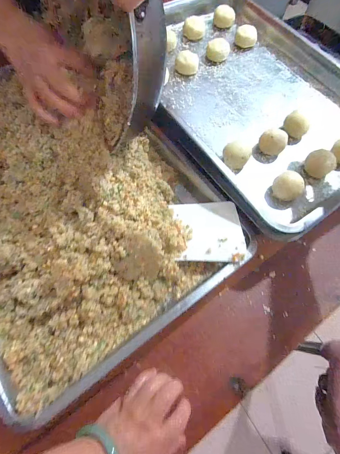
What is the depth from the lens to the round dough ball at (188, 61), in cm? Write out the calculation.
Opposite edges: (186, 50), (186, 76)
Real span across the view ~ 5.7 cm
Apparent span = 76 - 50 = 26 px
Focal length ~ 240 px
Distance = focal length * real span / apparent span = 240 * 5.7 / 26 = 52.6 cm
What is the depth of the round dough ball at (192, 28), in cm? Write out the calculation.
Opposite edges: (194, 15), (194, 41)
Real span across the view ~ 6.2 cm
Apparent span = 41 - 15 = 26 px
Distance = focal length * real span / apparent span = 240 * 6.2 / 26 = 57.2 cm
